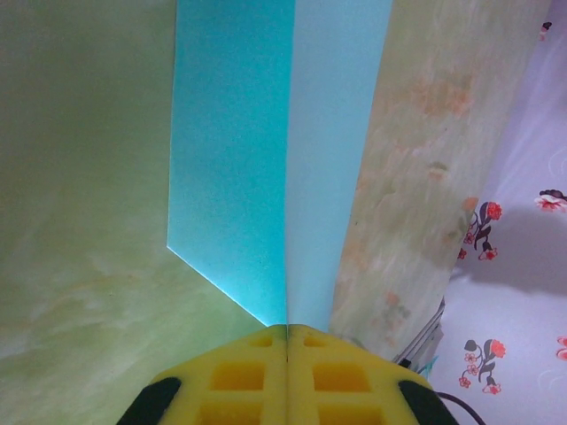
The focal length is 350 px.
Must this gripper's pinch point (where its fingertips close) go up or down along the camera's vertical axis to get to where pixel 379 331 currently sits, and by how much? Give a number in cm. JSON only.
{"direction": "down", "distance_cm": 7.9}

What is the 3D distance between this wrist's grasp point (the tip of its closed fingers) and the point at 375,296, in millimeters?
187

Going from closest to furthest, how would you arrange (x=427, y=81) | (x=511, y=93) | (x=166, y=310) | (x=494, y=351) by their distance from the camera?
(x=166, y=310) < (x=427, y=81) < (x=511, y=93) < (x=494, y=351)

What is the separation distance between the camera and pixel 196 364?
70 millimetres

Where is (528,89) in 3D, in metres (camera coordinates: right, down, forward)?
(0.398, -0.199, 0.559)

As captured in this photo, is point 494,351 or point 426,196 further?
point 494,351

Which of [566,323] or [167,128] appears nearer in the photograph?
[167,128]

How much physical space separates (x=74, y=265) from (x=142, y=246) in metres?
0.02

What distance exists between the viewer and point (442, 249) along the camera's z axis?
0.44 meters

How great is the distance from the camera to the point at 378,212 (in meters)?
0.21

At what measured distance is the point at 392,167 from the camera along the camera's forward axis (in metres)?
0.21

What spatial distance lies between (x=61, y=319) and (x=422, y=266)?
359 millimetres

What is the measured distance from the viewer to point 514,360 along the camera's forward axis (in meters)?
0.60

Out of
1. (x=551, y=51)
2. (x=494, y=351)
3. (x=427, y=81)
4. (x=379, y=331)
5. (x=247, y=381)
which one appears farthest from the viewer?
(x=494, y=351)

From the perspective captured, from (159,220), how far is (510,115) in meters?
0.66

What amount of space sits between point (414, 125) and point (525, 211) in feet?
1.60

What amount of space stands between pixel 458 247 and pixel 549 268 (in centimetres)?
15.8

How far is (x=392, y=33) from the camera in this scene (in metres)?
0.15

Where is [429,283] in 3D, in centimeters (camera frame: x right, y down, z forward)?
(18.8, 9.2, 44.6)

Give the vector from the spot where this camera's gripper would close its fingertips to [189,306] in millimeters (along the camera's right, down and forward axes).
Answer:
(-30, 0, 13)

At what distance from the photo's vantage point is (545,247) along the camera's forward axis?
56.2 centimetres

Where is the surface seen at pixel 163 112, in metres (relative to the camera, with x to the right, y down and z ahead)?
(-0.028, -0.023, 0.080)

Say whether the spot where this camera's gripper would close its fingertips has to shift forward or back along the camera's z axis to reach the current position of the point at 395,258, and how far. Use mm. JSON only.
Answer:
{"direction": "forward", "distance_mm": 181}

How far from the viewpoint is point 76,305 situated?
0.08 m

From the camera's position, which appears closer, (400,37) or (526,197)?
(400,37)

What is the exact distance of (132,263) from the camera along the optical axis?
87mm
